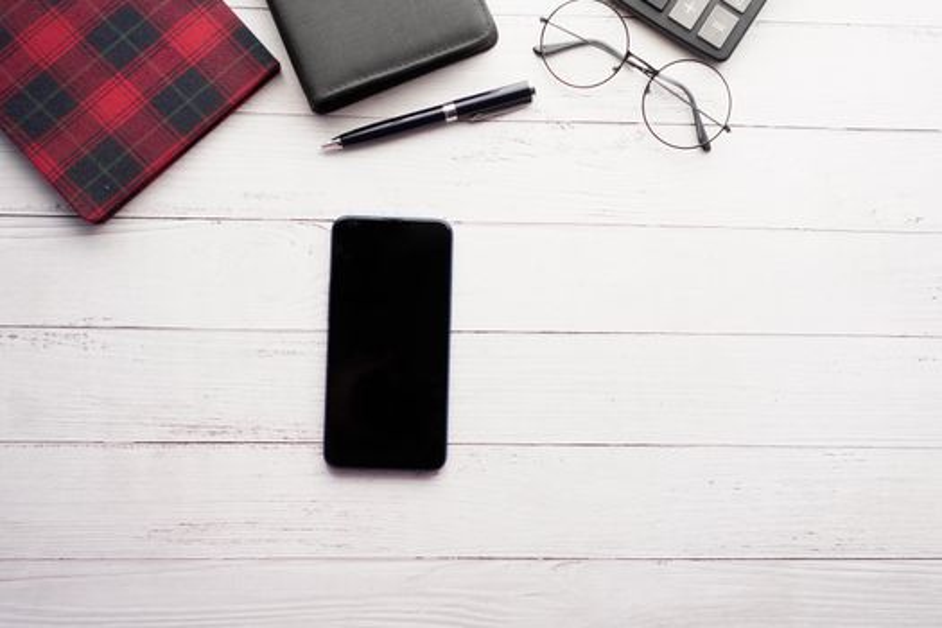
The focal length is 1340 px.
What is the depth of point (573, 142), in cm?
84.2
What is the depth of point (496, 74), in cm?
84.5
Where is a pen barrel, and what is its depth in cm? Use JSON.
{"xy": [393, 126], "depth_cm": 82.7}
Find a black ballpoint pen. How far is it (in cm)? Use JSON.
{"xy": [440, 115], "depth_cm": 83.0}
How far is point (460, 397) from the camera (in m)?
0.829
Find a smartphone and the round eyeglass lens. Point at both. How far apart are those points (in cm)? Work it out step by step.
Smartphone: pixel (388, 343), depth ≈ 82.3 cm
Round eyeglass lens: pixel (688, 104), depth ≈ 84.5 cm
Difference in the image plane ≈ 24.0 cm
Depth difference = 84.5 − 82.3 = 2.2 cm
Distance = √(difference in the image plane² + depth difference²) = √(24.0² + 2.2²) = 24.1 cm
